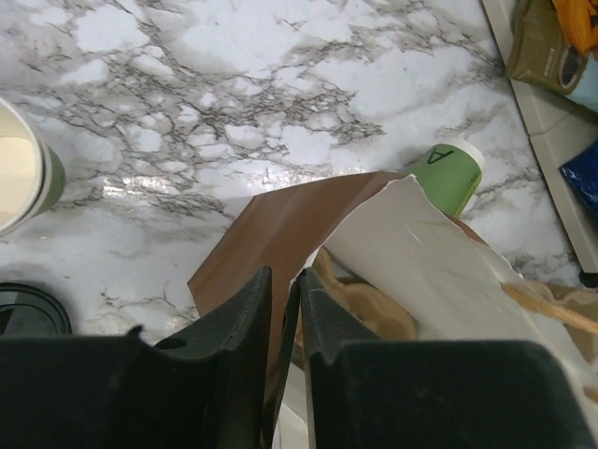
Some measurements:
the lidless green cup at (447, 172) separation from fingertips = 27.8 centimeters
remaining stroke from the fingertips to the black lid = 5.7 centimeters
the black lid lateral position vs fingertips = 21.7 centimeters left
